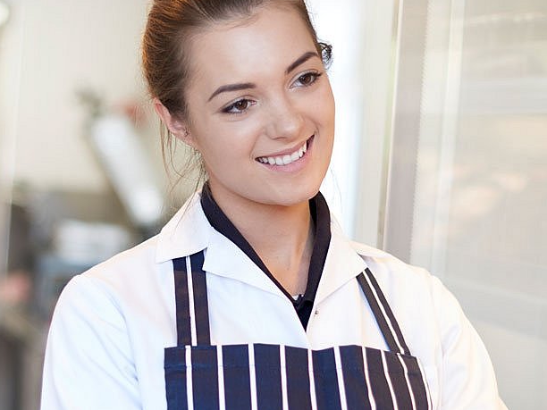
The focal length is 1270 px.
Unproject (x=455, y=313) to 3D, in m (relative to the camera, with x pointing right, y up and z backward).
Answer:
(0.19, -0.11, -1.31)

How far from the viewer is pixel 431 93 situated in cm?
185

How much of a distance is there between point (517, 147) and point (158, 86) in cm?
60

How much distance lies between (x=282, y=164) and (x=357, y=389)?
0.23 m

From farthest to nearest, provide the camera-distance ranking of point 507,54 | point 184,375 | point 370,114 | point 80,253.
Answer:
point 80,253, point 370,114, point 507,54, point 184,375

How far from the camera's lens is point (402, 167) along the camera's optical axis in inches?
73.2

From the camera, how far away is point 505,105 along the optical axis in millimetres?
1772

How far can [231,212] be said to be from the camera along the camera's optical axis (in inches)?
50.8

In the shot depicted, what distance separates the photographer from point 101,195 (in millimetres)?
5366

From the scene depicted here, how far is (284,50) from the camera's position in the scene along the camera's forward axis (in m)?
1.27

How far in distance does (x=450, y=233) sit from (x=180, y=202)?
2.35 m

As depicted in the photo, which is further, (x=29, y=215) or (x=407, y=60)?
(x=29, y=215)

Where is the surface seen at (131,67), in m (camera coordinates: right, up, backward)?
(-0.59, 0.57, -5.29)

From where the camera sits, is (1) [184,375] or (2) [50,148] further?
(2) [50,148]

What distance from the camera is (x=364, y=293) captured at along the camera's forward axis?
1278 mm

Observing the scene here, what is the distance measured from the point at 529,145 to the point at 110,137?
350cm

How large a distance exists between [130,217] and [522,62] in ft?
11.6

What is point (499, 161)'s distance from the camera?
5.87ft

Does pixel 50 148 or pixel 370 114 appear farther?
pixel 50 148

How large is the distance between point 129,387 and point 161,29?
41cm

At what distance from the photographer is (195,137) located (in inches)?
52.0

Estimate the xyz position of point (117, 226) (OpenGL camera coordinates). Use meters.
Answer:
(-0.65, -0.09, -5.27)

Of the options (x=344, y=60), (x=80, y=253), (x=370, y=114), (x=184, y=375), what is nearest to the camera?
(x=184, y=375)
